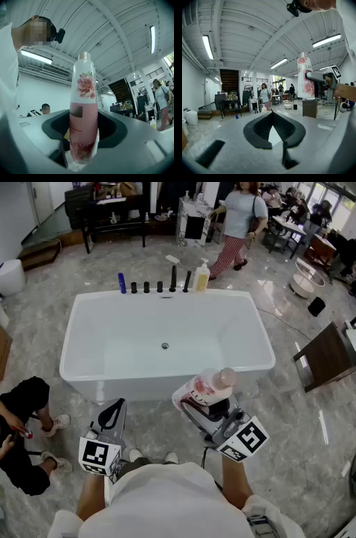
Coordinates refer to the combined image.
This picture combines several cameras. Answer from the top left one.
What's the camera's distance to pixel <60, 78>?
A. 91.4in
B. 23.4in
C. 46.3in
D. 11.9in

A

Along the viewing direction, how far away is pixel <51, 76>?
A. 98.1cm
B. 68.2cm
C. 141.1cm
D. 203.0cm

D

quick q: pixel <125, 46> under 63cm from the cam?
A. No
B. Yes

A

